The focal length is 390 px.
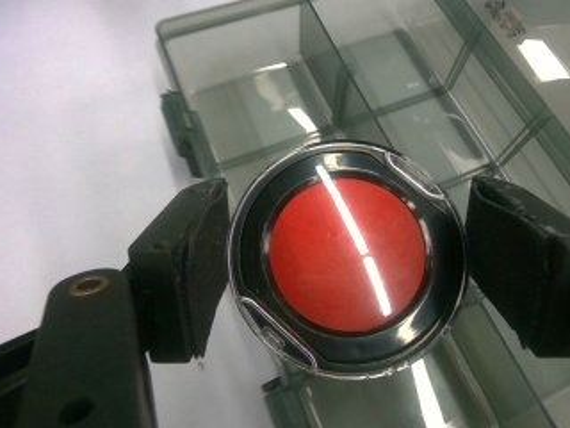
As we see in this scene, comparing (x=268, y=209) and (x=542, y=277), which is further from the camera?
(x=268, y=209)

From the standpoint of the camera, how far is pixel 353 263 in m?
0.089

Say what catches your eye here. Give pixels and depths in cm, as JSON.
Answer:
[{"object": "red disc", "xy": [348, 257], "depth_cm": 8.9}, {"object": "grey box", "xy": [558, 134], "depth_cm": 14.4}]

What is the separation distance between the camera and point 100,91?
0.205m

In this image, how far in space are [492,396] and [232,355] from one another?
0.101 meters

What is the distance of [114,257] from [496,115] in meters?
0.183

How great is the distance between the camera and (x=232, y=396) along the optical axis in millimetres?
148

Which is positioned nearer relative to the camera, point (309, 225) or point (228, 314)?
point (309, 225)

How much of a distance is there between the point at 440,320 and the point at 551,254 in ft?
0.092

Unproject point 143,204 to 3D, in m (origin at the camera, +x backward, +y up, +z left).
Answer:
(-0.179, 0.004, 0.063)

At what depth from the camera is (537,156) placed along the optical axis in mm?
158

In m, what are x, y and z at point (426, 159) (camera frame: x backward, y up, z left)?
(-0.181, 0.026, -0.068)

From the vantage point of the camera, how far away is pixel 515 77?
156 millimetres

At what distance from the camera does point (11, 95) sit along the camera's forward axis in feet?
0.675

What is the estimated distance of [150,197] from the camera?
0.181m

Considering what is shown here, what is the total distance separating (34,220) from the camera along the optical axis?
17.9cm

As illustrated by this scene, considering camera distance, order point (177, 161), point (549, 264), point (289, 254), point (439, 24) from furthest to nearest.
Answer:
point (439, 24), point (177, 161), point (289, 254), point (549, 264)

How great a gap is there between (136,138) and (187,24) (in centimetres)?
6.0
